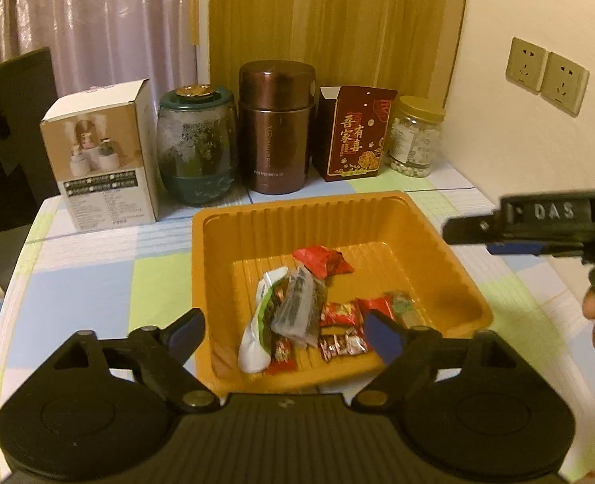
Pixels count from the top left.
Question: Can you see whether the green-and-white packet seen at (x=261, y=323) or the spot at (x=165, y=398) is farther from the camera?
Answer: The green-and-white packet seen at (x=261, y=323).

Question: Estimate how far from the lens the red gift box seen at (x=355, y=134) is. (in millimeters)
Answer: About 451mm.

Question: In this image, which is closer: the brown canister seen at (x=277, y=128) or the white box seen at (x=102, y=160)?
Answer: The white box.

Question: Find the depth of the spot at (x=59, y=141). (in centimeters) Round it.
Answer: About 26cm.

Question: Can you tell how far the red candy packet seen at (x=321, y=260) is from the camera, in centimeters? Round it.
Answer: About 32cm.

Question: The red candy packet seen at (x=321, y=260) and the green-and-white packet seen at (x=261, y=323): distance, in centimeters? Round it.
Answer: About 10cm.

